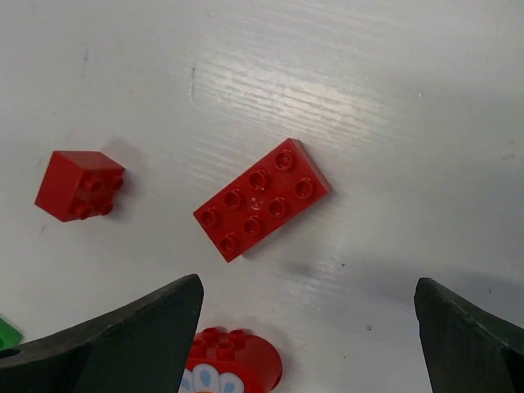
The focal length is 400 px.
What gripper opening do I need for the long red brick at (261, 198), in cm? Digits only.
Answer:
3.1
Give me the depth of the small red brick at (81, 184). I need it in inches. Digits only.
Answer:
7.6
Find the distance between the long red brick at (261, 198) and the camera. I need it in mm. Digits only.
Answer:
187
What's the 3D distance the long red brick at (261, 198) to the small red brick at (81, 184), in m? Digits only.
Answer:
0.091
